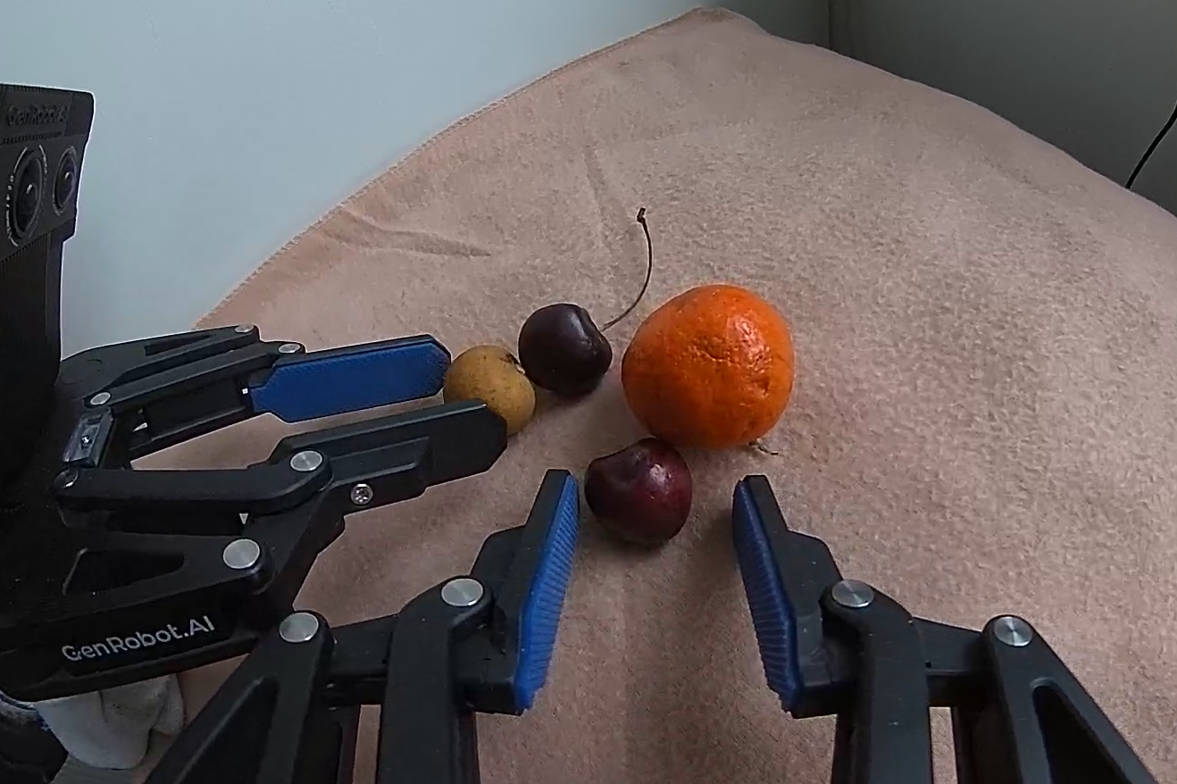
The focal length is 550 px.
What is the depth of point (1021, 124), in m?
0.29
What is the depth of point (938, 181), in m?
0.17
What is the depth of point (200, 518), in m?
0.07
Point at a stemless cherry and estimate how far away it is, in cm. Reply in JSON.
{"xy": [639, 492], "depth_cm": 11.4}
